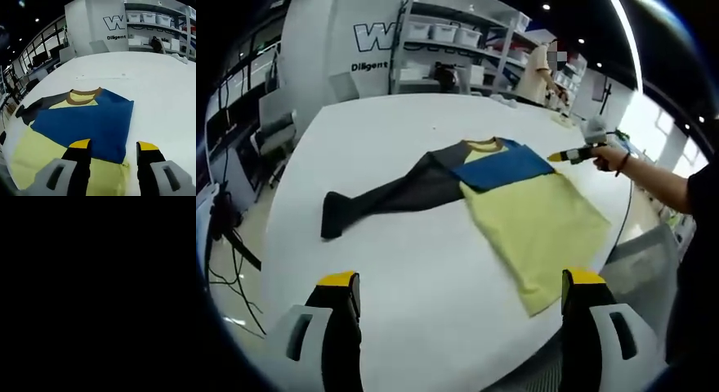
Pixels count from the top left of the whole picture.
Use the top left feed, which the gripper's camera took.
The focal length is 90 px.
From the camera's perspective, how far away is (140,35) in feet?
5.41

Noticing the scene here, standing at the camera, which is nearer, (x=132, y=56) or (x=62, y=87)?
(x=62, y=87)

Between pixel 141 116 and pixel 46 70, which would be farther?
pixel 46 70

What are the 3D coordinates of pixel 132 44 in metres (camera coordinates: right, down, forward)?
(0.666, -1.158, 1.462)

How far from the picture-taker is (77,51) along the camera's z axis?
220.7 centimetres

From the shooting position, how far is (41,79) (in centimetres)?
191.0

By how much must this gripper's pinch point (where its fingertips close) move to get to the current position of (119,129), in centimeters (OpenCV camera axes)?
(0.9, 0.0, 3.7)

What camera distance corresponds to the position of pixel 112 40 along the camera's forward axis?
2018mm

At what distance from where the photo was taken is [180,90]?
197 millimetres

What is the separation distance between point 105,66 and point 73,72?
20.5 cm

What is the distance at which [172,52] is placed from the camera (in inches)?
45.78

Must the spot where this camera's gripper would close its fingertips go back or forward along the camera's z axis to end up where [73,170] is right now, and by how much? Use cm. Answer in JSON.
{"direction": "back", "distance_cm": 7.4}

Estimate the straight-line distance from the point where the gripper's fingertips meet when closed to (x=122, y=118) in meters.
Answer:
0.06

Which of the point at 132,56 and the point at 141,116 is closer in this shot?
the point at 141,116

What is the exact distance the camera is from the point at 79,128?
18.6 centimetres

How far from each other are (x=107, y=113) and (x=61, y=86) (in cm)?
30.8

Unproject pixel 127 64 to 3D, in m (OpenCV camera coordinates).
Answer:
(0.162, -0.194, 0.442)

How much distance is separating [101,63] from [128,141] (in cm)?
51.8

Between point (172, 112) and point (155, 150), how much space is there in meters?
0.15

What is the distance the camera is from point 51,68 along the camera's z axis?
6.048 feet

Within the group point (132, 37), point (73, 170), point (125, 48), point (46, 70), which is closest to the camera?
point (73, 170)

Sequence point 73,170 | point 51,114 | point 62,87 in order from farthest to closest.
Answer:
1. point 62,87
2. point 51,114
3. point 73,170

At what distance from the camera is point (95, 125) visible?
181mm

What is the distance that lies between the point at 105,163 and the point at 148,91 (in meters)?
0.23

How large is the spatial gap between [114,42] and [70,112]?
247.2 cm

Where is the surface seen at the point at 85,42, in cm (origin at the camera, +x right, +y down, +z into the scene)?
(-40.2, -150.5, 201.2)

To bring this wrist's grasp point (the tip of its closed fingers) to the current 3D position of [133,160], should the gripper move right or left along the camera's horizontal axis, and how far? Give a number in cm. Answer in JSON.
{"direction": "right", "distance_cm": 2.5}
